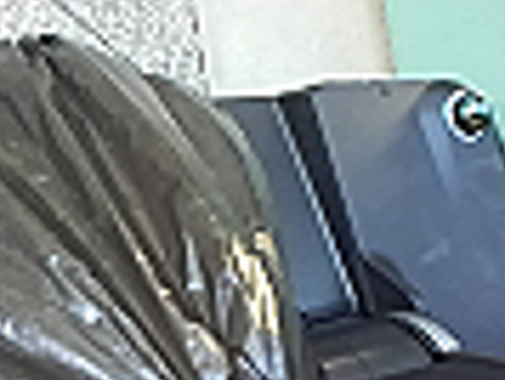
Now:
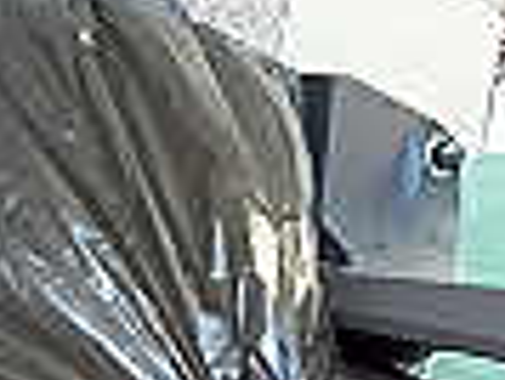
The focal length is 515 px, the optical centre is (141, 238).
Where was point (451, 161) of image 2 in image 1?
[478, 121]
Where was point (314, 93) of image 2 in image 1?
[294, 111]
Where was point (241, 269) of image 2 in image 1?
moved
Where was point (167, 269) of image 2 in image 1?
moved
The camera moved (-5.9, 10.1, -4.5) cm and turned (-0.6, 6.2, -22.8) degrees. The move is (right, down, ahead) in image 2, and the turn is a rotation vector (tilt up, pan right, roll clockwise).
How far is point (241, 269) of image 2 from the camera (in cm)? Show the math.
In image 1: it moved, so can't triangulate
Estimated depth ≈ 13.1 cm
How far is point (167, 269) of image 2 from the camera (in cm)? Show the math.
In image 1: it moved, so can't triangulate
Estimated depth ≈ 12.8 cm
